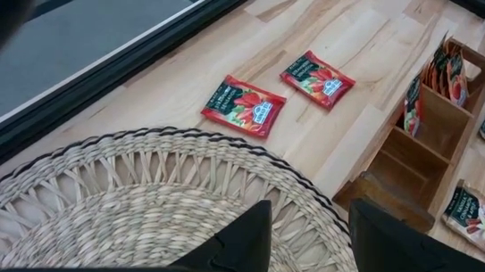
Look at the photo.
**Question:** Which way should the wooden tray seen at x=412, y=166 slide to reach the farther side edge of the photo, right or left?
**Answer:** Left

**Question:** If this photo were printed as a transparency, would the wooden tray seen at x=412, y=166 appear on the left or right when viewed face-up?
**Answer:** Right

**Question:** Suppose a hand presses on the camera-view right side of the red sachet seen at x=243, y=107 and shoves it sideways; will the red sachet seen at x=243, y=107 go away from the gripper or toward the gripper?
**Answer:** Away from the gripper

